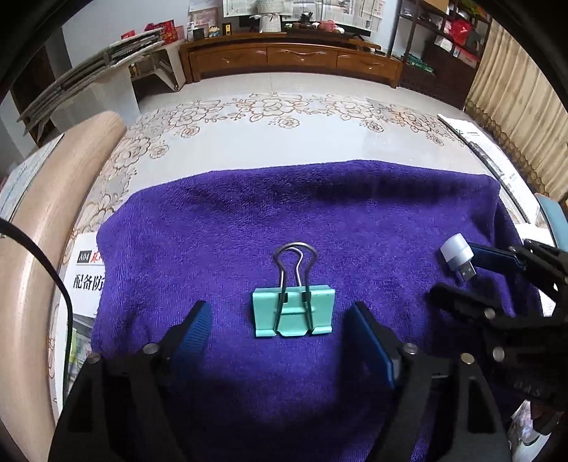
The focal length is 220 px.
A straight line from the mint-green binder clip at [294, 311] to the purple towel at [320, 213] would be 7.2 cm long.
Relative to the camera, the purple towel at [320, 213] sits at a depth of 14.7 cm.
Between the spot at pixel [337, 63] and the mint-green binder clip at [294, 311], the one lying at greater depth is the spot at pixel [337, 63].
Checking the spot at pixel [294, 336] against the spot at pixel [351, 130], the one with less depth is the spot at pixel [294, 336].
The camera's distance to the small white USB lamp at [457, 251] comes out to 11.9 cm.
